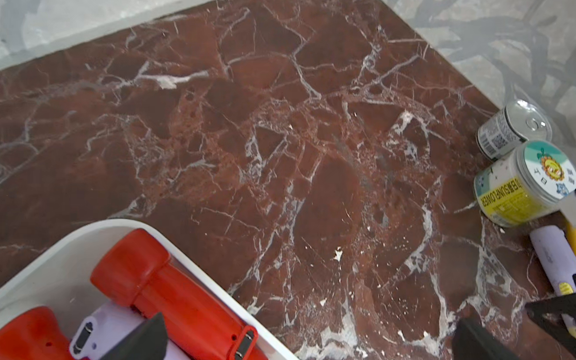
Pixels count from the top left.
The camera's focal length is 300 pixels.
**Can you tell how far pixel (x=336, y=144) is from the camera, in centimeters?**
40.0 centimeters

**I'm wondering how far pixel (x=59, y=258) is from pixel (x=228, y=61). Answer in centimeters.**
29.4 centimeters

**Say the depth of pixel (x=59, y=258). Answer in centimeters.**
23.9 centimeters

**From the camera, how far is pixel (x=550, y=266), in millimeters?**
360 millimeters

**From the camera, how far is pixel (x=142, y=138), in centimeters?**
35.2 centimeters

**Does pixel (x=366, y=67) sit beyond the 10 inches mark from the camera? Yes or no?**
Yes

